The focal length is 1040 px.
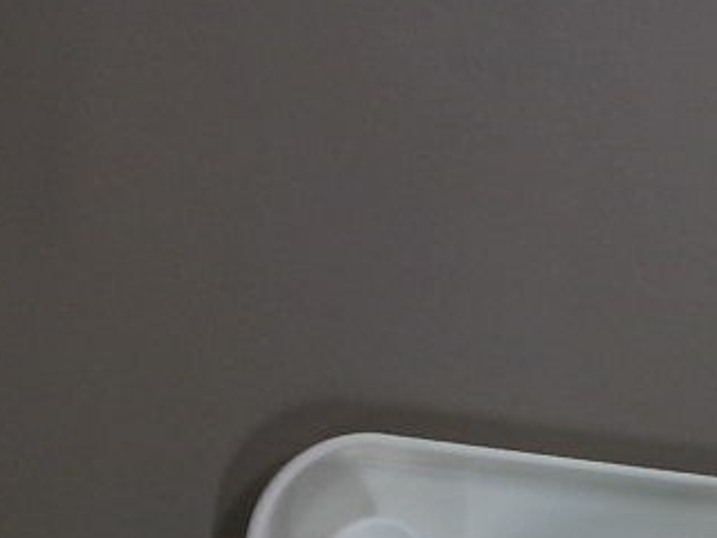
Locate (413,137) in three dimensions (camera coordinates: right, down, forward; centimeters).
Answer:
(1.7, -4.0, 31.7)

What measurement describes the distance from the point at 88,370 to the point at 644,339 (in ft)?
0.58

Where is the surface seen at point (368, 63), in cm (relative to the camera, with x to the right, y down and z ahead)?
(0.3, -6.1, 31.3)

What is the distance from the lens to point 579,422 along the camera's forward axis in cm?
33.3

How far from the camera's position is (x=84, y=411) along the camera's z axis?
284 mm

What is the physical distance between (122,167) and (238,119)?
0.118 feet

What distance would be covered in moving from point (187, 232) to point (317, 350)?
0.168ft

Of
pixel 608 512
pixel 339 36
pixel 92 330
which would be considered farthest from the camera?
pixel 608 512

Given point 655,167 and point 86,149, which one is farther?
point 655,167

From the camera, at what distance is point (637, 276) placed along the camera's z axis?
1.121 ft

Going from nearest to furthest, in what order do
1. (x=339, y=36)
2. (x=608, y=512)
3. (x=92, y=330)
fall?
(x=92, y=330) < (x=339, y=36) < (x=608, y=512)

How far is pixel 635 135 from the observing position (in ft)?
1.12

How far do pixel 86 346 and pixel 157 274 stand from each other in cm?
2.8

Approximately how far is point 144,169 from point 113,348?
0.05m

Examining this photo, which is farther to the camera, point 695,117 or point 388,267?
point 695,117

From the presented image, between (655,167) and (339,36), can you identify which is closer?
(339,36)

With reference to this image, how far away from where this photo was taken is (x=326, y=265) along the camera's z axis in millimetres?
307

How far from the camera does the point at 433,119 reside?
1.047 ft

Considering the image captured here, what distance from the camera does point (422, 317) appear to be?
0.32m

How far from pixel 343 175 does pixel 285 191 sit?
0.73 inches

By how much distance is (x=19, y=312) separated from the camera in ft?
0.91

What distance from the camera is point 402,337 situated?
0.31 meters

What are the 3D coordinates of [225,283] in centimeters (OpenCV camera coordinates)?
(-3.8, 0.4, 29.7)
